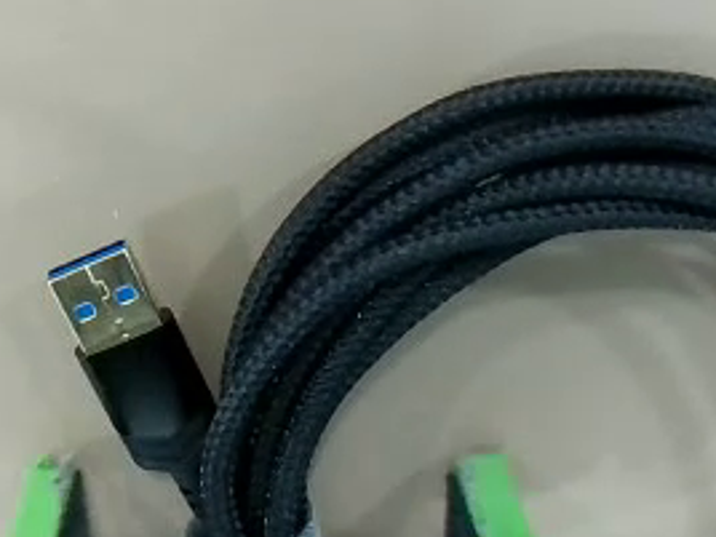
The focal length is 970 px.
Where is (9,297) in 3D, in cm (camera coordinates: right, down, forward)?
(-5.2, 0.4, 13.8)

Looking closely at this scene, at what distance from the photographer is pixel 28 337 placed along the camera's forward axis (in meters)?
0.141

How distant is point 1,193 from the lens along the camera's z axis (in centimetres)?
13.3

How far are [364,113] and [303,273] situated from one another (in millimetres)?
25

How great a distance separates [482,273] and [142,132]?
5.1cm

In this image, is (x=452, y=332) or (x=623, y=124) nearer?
(x=623, y=124)

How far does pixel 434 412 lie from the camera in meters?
0.151

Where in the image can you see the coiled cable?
(594, 375)

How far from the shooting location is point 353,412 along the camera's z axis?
0.490 feet

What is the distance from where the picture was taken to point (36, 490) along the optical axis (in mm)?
136

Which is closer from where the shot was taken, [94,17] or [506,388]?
[94,17]

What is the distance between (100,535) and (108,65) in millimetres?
77

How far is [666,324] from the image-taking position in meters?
0.150

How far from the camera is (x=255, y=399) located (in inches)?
4.99

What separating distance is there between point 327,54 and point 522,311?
0.049 metres

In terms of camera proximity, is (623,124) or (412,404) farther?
(412,404)

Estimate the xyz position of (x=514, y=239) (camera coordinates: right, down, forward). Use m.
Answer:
(0.020, -0.004, 0.124)

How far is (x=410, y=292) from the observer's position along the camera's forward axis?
5.03 inches
